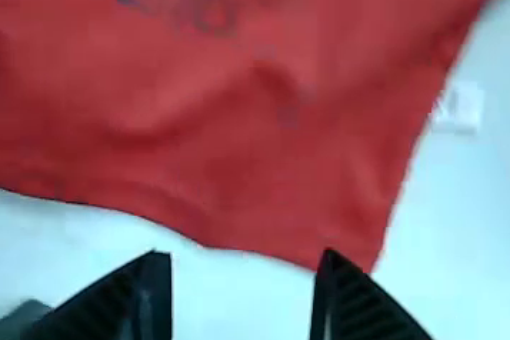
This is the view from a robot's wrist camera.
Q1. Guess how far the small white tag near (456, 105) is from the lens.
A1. The depth is 216 mm.

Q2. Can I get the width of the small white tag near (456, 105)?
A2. About 15 mm, judging by the image.

